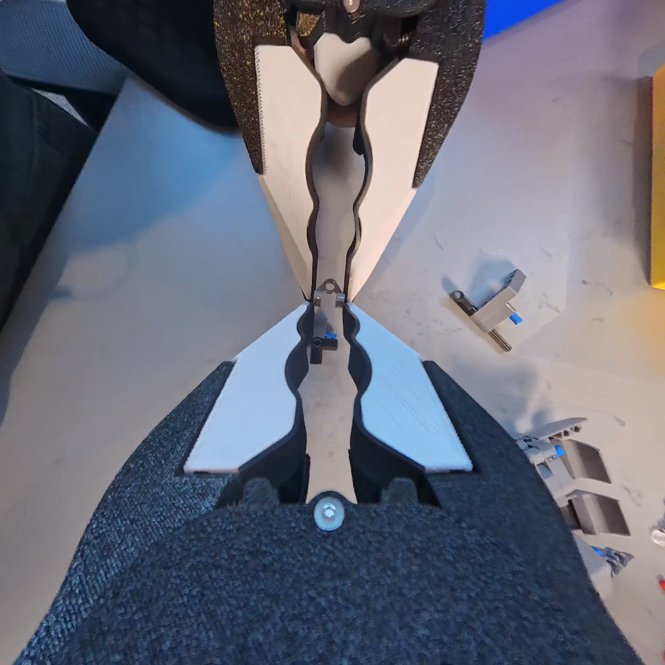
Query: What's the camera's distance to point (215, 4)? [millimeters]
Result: roughly 95 mm
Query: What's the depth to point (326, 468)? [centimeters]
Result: roughly 17.5 cm
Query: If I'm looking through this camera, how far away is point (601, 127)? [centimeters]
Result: roughly 22.2 cm
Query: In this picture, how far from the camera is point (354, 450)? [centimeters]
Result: roughly 8.1 cm
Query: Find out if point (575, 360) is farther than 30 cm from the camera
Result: no
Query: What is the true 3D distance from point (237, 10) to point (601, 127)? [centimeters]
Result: roughly 28.2 cm
